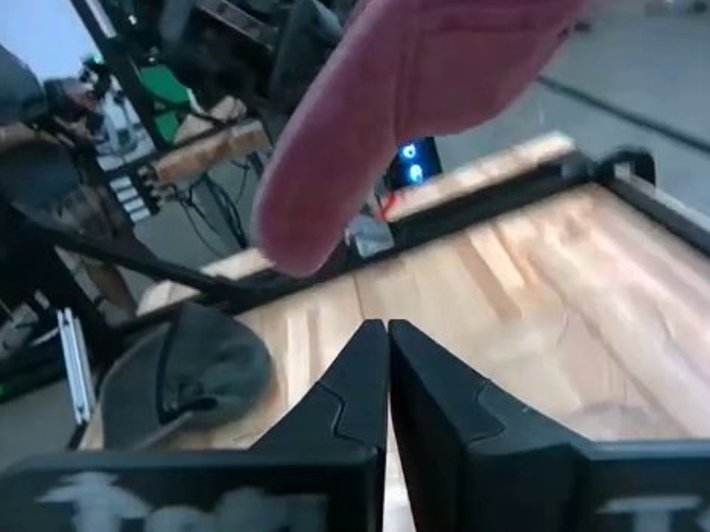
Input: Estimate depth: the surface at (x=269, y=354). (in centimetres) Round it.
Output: 59
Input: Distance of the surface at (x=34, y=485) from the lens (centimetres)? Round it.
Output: 4
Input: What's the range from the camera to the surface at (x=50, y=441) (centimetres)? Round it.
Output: 204
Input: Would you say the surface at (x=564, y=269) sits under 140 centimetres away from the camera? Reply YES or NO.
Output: YES.
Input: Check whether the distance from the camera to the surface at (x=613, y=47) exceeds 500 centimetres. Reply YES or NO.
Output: NO.
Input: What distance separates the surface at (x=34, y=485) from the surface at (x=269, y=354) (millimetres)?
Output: 569
